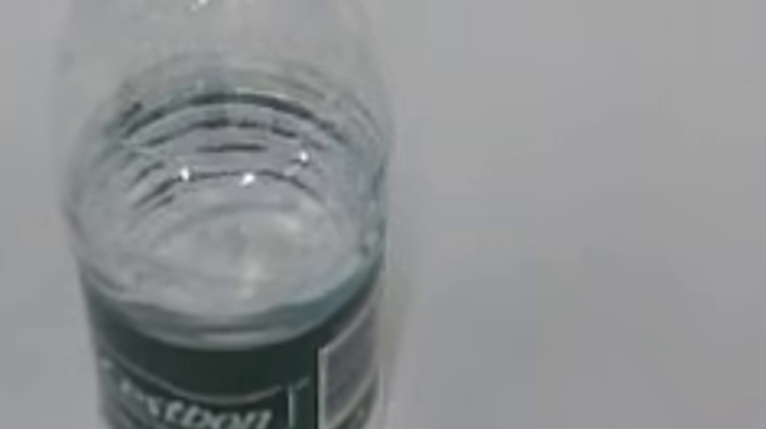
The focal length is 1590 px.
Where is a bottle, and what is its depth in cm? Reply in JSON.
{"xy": [235, 157], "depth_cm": 26.3}
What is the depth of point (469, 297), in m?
0.377
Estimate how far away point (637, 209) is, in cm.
39.5
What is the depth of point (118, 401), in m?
0.305
